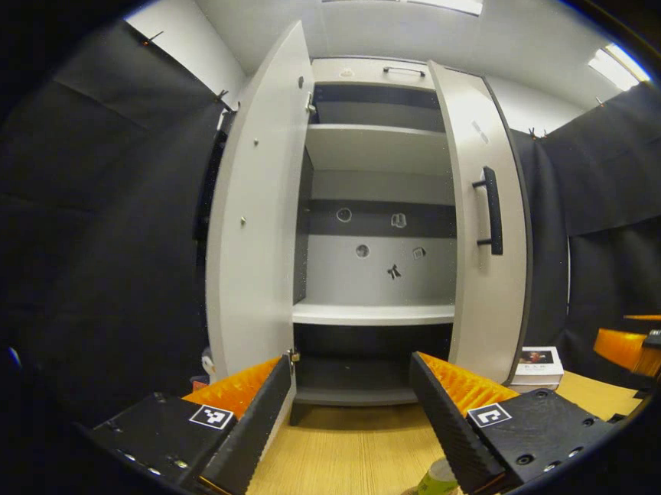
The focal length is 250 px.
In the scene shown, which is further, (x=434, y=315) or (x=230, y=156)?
(x=434, y=315)

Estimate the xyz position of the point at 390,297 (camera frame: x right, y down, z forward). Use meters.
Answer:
(0.167, 0.160, 0.657)

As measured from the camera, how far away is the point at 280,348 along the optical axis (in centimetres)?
31.9

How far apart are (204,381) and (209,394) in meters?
0.56

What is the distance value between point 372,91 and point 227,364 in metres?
0.65

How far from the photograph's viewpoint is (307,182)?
563 mm

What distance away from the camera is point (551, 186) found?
72.0 centimetres

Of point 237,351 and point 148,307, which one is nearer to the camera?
point 237,351

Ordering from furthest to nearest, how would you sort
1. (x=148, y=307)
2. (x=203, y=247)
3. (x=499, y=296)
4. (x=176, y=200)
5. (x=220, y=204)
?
(x=203, y=247)
(x=176, y=200)
(x=148, y=307)
(x=499, y=296)
(x=220, y=204)

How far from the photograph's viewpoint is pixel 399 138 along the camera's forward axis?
482 millimetres

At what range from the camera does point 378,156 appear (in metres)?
0.58

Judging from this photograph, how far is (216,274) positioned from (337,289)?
51.7 cm

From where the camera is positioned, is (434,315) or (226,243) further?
(434,315)

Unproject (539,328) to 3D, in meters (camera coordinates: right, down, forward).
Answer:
(0.819, 0.365, 0.652)

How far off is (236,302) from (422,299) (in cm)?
58.2

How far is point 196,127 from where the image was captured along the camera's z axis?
0.79 m

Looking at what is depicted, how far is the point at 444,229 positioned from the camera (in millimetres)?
652

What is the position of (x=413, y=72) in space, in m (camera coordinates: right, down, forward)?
(0.195, -0.506, 0.437)

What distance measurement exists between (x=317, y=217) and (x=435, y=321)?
1.432 ft

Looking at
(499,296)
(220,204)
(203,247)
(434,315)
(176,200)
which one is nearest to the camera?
(220,204)

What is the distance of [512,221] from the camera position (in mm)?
353

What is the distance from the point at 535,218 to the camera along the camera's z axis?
718 mm

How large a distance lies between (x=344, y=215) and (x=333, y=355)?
0.45 meters
